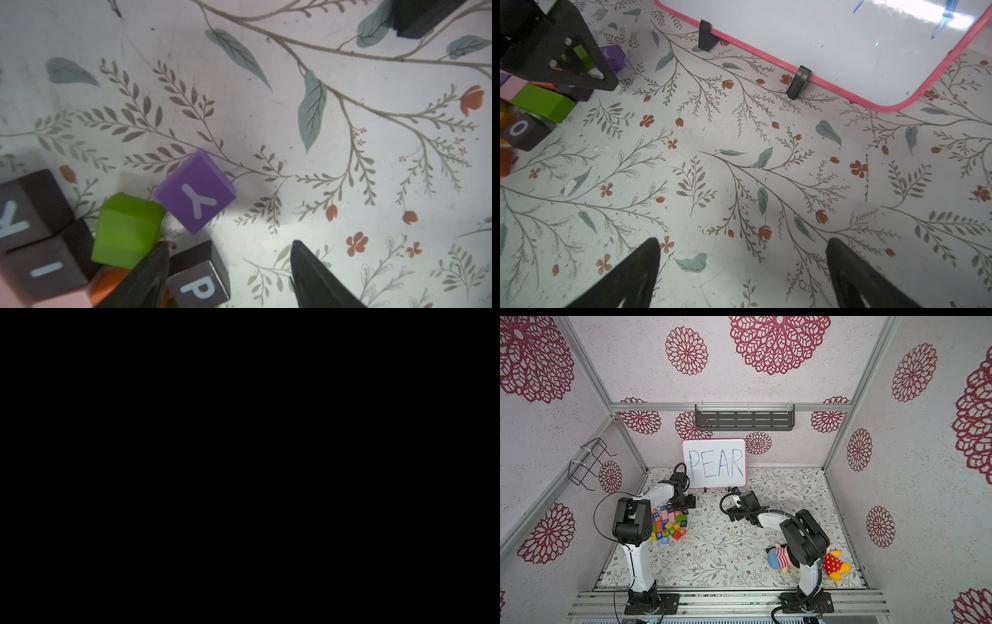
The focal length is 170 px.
I want to point straight at the green block @ [128, 229]. In my camera view, up or down? Tell me briefly.
=> Up in the wrist-cam view.
How far laterally do the gripper fingers have to travel to be aligned with the green block @ [128, 229]? Tell me briefly.
=> Probably 2.1 in left.
